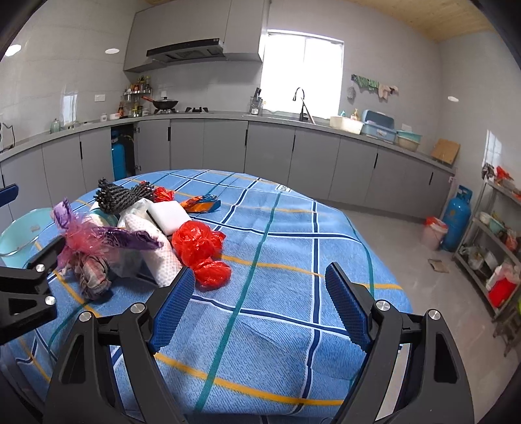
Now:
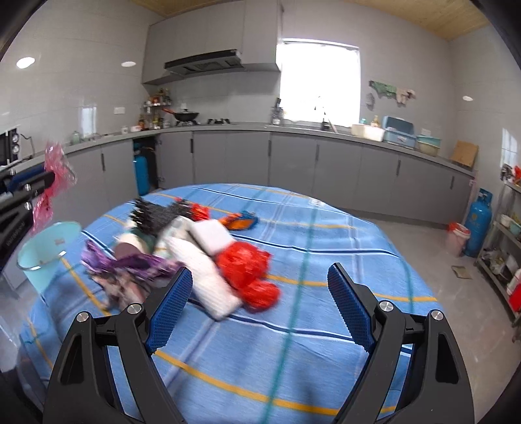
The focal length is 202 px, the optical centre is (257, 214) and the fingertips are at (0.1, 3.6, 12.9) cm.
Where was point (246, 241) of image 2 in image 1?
[204, 222]
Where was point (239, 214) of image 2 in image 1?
[200, 197]
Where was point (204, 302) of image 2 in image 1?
[156, 278]
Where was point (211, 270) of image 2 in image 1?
[165, 248]
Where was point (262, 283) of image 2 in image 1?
[213, 262]
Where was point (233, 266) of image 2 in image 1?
[184, 244]
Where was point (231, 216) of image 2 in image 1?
[193, 199]
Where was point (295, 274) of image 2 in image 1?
[249, 255]
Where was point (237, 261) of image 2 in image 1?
[188, 239]
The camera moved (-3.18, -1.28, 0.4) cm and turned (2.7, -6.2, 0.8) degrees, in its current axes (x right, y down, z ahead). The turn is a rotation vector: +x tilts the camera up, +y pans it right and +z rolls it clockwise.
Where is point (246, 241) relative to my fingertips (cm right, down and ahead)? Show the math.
Same point in image 1: (204, 222)
Lens distortion: too large to triangulate
Depth ≈ 33.8 cm
Right of the camera = (x - centre x) * depth / focal length = (246 - 257) * 33.8 / 202 = -1.8 cm
Down from the camera = (y - centre y) * depth / focal length = (241 - 214) * 33.8 / 202 = 4.5 cm
Offset = (right, down, depth) - fingertips = (-1.8, 4.5, 33.8) - (0.1, 3.6, 12.9) = (-1.9, 0.9, 20.9) cm
Would closing now pinch that exact spot? no
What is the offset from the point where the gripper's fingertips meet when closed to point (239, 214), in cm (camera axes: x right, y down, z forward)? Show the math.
Same point in image 1: (200, 197)
Lens distortion: too large to triangulate
Depth ≈ 37.7 cm
Right of the camera ≈ -3.5 cm
Down from the camera ≈ 0.1 cm
Offset = (right, down, depth) - fingertips = (-3.5, 0.1, 37.7) - (0.1, 3.6, 12.9) = (-3.6, -3.5, 24.8) cm
Would closing now pinch that exact spot? no
